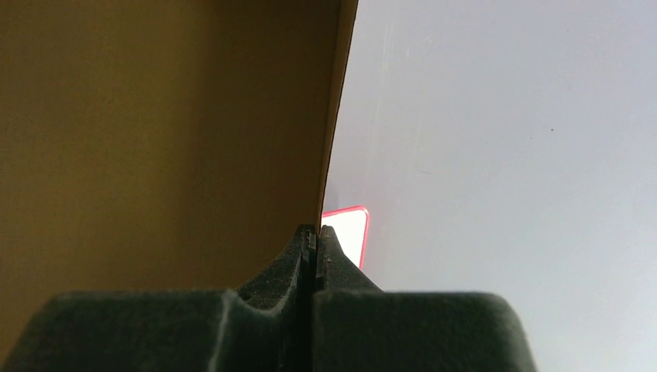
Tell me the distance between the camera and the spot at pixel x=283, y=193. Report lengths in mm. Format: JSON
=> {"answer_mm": 178}
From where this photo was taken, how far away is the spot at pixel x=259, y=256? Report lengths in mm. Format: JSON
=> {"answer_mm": 183}
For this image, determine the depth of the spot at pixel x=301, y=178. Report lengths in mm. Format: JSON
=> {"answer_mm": 177}
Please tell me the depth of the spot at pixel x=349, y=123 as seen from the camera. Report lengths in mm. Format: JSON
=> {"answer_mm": 527}
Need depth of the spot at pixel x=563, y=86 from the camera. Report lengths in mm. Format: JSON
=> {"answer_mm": 463}
